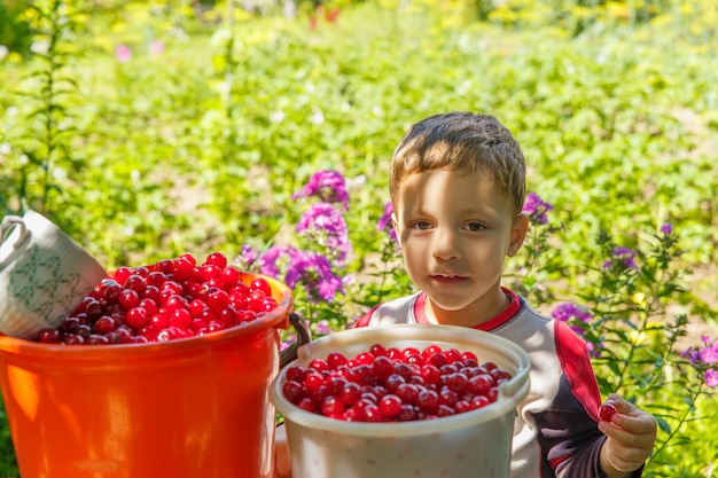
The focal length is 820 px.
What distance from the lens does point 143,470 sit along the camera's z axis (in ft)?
4.41

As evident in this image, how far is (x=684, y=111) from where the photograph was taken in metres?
6.59

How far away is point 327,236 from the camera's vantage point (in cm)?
250

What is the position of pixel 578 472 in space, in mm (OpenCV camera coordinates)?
(415, 442, 1554)

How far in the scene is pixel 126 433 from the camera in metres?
1.32

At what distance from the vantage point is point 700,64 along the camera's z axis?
23.3 feet

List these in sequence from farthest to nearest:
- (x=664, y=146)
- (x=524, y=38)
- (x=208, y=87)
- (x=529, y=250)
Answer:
1. (x=524, y=38)
2. (x=208, y=87)
3. (x=664, y=146)
4. (x=529, y=250)

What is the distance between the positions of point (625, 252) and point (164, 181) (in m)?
3.17

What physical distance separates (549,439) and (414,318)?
1.30 feet

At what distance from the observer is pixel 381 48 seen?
26.4 feet

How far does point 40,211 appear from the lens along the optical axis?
378cm

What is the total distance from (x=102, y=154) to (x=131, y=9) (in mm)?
6566

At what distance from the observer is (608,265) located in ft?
8.13

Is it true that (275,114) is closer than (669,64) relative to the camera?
Yes

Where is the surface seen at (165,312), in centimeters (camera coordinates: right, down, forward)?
(-33, 12, 139)

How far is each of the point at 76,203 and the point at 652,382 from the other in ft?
9.14

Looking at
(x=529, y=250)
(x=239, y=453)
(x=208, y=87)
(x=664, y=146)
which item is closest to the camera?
(x=239, y=453)

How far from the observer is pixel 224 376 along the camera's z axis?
1376 millimetres

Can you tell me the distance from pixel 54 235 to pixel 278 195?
3019mm

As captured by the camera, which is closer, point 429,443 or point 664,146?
point 429,443

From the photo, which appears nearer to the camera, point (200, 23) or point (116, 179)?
point (116, 179)

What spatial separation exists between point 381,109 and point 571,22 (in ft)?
25.0

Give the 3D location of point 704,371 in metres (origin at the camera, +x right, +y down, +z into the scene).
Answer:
(0.87, 0.33, 2.07)
